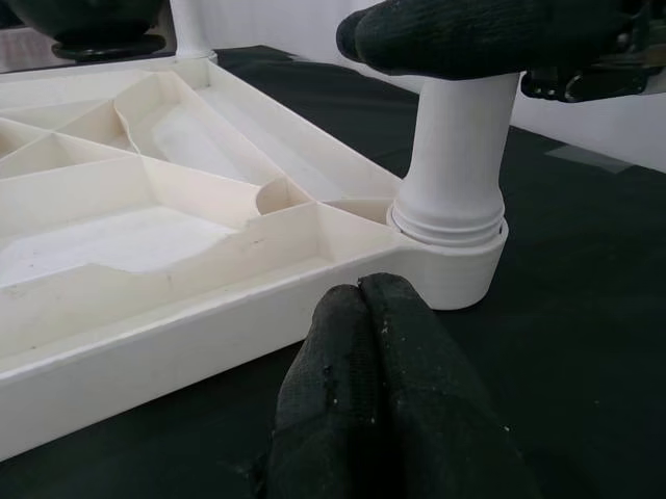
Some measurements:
- distance from the surface at <323, 304> to the surface at <60, 226>, in centimeters?
- My estimate is 18.3 cm.
- distance from the surface at <67, 164> to the surface at <293, 135>, in centimeters?
- My estimate is 13.4 cm.
- distance from the surface at <299, 417> to the surface at <186, 372>, in centimeters?
- My estimate is 8.1 cm.
- Which has more distance from the camera: the surface at <293, 135> or the surface at <186, 372>?
- That's the surface at <293, 135>.
